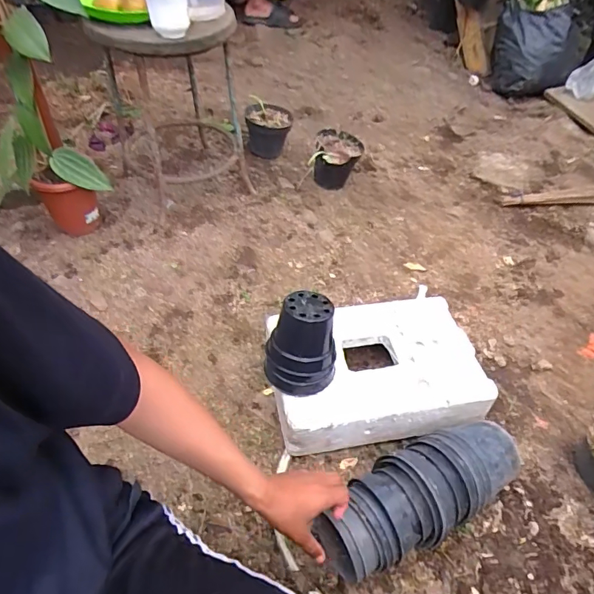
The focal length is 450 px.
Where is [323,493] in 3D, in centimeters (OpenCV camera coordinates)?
(3.5, 25.9, 56.3)

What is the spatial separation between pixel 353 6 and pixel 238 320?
6.820 feet

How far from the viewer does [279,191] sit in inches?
52.85

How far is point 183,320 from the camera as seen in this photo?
102.4cm

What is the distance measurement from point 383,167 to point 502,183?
39.2 cm

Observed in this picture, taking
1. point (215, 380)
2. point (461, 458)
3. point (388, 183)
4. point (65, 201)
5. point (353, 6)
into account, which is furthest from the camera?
point (353, 6)

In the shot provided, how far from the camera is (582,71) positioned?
1.744m

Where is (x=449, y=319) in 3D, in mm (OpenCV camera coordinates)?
(320, 51, 931)

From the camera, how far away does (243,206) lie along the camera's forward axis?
1291 mm

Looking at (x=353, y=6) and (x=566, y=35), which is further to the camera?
(x=353, y=6)

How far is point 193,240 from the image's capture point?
3.843ft

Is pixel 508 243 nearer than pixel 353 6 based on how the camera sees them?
Yes

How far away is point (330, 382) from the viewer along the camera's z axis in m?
0.795

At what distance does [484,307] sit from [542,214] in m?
0.498

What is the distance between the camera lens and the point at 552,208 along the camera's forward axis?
1409 millimetres

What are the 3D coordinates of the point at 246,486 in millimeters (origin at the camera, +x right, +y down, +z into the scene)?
(-60, 224, 506)

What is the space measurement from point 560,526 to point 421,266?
68.5cm

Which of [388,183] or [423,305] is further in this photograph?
[388,183]

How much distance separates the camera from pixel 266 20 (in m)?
2.373

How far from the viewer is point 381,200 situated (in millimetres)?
1422

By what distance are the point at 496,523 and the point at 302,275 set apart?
2.239ft

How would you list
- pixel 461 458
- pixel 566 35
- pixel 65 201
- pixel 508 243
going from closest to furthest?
pixel 461 458, pixel 65 201, pixel 508 243, pixel 566 35

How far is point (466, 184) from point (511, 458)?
1025 millimetres
